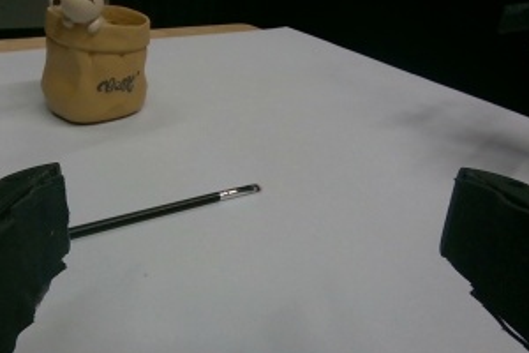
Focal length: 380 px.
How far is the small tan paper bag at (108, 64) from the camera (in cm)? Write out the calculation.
Real size ≈ 7.2 cm
Edge pixels: (47, 62), (144, 66)
Apparent size = sqrt((144 - 47)^2 + (66 - 62)^2) = 97 px
Distance from the camera = focal length * real size / apparent size = 380 * 7.2 / 97 = 28.2 cm
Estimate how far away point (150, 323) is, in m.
0.170
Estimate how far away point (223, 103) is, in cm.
38.6
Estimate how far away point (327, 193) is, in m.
0.283
